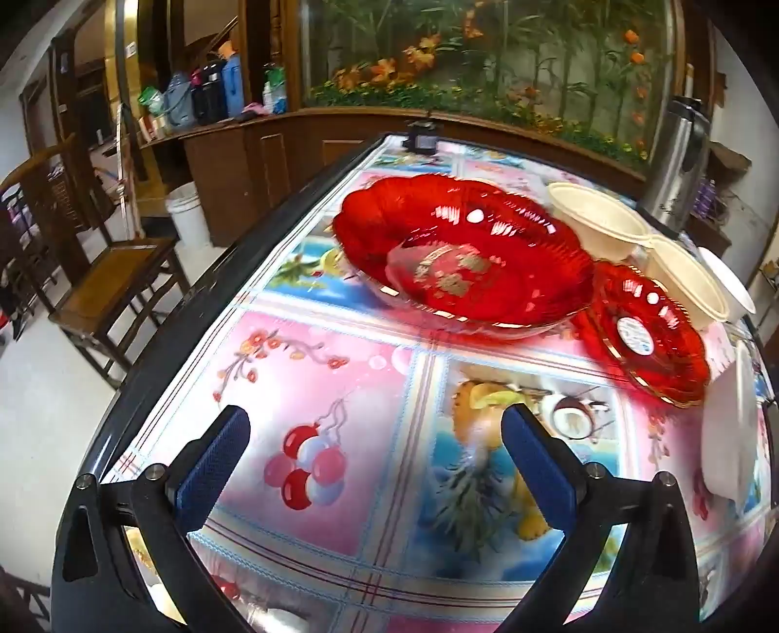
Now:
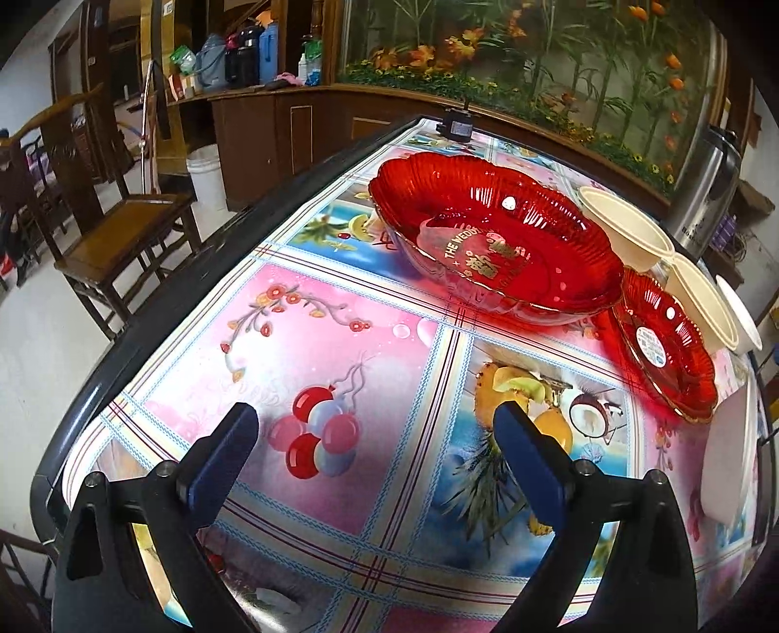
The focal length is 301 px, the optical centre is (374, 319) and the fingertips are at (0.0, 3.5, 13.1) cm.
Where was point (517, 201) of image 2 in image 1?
[484, 213]
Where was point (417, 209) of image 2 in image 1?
[385, 236]
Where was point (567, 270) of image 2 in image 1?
[540, 275]
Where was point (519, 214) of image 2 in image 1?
[487, 226]
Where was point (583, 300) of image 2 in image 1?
[557, 304]
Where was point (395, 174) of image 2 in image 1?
[358, 207]
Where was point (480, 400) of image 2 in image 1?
[458, 419]
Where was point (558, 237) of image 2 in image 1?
[528, 243]
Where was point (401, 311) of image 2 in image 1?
[375, 343]
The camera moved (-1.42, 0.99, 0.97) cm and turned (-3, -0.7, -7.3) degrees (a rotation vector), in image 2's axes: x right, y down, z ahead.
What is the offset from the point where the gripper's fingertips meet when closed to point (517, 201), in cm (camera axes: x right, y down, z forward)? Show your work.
Match in image 1: (484, 213)
Lens distortion: too large to triangulate
Depth by eye ≈ 24.2 cm
Right of the camera ≈ 13.3 cm
Down from the camera ≈ -10.9 cm
From the fingertips = (right, down, depth) - fingertips = (13.3, -10.9, 24.2) - (0.0, 3.5, 13.1) = (13.3, -14.4, 11.1) cm
If I closed now, would that point be between the fingertips? no
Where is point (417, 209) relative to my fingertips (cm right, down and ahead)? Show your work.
Match in image 1: (385, 236)
Lens distortion: too large to triangulate
Depth by eye ≈ 24.5 cm
Right of the camera ≈ 3.7 cm
Down from the camera ≈ -9.5 cm
From the fingertips = (right, down, depth) - fingertips = (3.7, -9.5, 24.5) - (0.0, 3.5, 13.1) = (3.7, -13.0, 11.4) cm
If I closed now, would that point be between the fingertips? no
